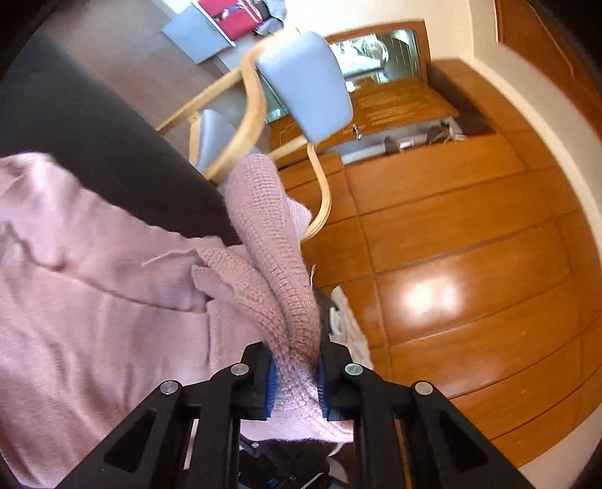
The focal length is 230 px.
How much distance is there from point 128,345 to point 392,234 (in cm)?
134.6

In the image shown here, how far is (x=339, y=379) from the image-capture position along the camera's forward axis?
0.08 metres

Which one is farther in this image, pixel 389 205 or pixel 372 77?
pixel 372 77

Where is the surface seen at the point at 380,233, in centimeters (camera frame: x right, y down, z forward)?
(50.1, -17.6, 130.3)

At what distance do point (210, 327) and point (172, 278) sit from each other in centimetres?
5.8

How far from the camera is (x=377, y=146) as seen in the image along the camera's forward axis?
183.2 cm

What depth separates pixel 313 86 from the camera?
23.27 inches

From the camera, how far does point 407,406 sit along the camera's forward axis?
6.1 centimetres

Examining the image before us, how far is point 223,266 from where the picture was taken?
12.5 cm

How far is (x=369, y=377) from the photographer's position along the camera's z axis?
0.07 m

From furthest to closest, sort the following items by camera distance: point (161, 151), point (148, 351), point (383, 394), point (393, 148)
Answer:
point (393, 148)
point (161, 151)
point (148, 351)
point (383, 394)

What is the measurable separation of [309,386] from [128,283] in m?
0.16

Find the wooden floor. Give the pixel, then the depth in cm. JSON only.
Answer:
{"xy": [470, 282], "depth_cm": 100.9}

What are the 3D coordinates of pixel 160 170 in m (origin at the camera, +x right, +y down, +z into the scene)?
(-0.179, -0.122, 0.254)

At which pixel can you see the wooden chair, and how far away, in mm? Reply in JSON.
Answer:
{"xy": [263, 113], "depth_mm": 382}

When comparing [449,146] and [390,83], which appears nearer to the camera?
[449,146]

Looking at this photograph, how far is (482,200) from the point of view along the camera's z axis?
1051 mm

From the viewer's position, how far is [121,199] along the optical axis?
194 millimetres

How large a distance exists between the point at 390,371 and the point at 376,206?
973 mm
